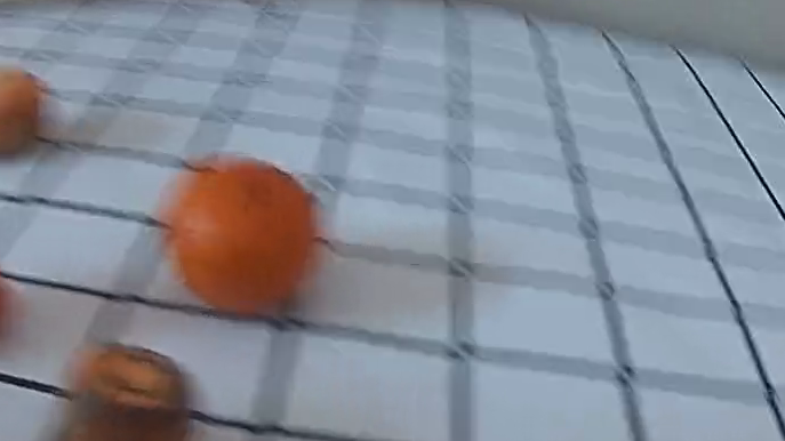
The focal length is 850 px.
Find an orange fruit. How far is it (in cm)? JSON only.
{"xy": [238, 218], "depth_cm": 21.2}
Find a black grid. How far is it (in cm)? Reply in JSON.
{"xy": [618, 274], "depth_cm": 28.2}
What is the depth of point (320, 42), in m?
0.41
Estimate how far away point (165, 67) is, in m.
0.36
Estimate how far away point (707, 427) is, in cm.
22.4
